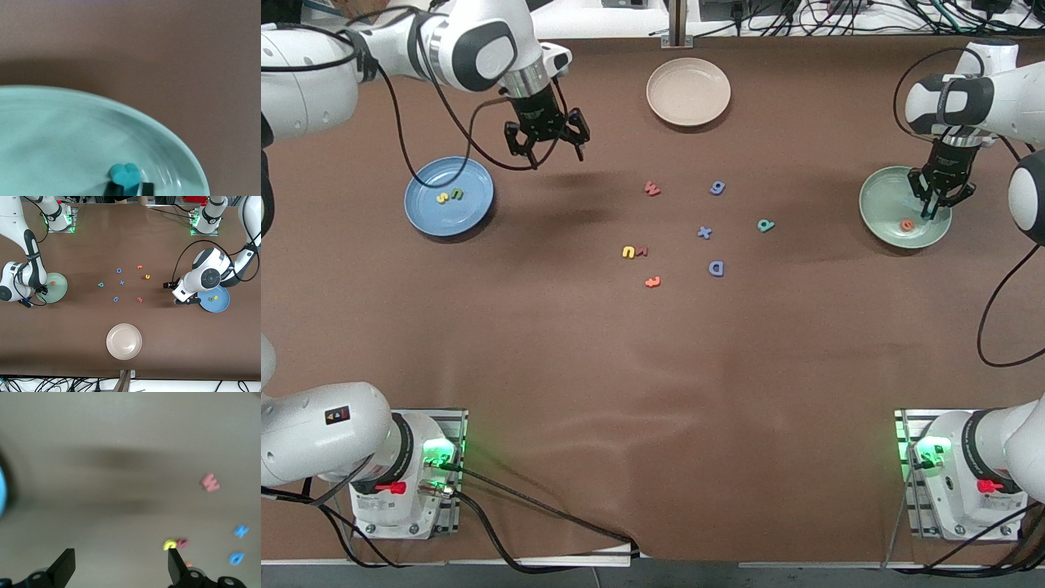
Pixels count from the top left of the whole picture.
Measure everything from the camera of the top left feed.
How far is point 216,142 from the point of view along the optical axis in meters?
0.158

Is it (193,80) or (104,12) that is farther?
(193,80)

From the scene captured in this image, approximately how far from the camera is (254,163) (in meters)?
0.173

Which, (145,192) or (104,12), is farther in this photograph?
(145,192)

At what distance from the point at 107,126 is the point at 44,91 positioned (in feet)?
0.121

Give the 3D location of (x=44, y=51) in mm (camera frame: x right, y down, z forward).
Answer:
(-37, -20, 117)

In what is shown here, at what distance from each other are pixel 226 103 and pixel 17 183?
4.63 inches

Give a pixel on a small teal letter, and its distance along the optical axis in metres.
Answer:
(125, 179), 0.142 metres

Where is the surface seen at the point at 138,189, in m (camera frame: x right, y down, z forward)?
(0.005, 0.052, 0.152)

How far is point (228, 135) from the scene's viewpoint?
0.157 metres

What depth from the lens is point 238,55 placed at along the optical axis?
136 millimetres

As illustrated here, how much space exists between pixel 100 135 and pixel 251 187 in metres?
0.120

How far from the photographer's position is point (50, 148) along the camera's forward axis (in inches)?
5.23

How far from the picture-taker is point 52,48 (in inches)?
4.62

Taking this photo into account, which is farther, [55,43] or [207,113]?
[207,113]

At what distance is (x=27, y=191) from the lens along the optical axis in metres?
0.141

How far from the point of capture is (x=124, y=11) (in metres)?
0.116

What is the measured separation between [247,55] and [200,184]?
7.7 cm
